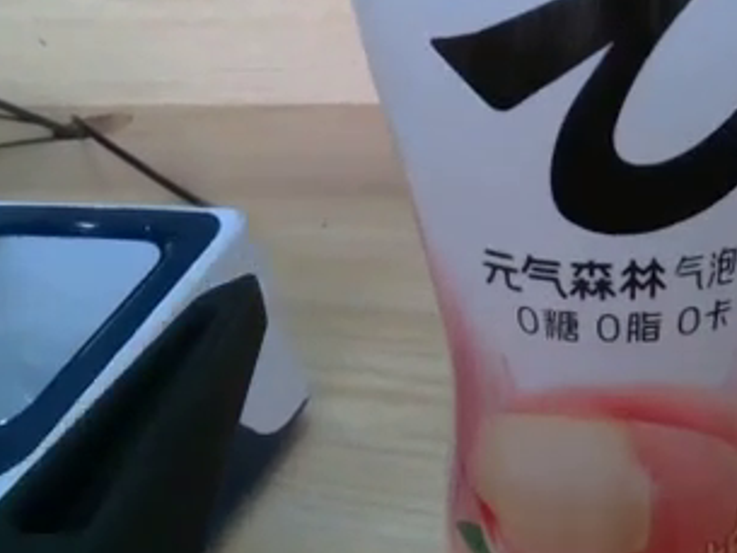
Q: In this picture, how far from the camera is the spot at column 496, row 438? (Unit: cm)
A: 11.3
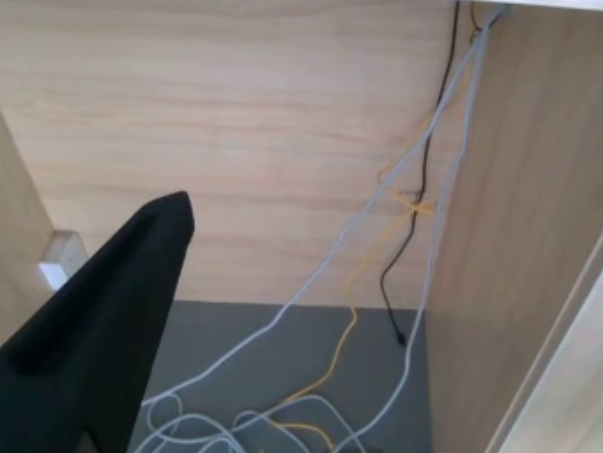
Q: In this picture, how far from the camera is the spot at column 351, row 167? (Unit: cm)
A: 89.8
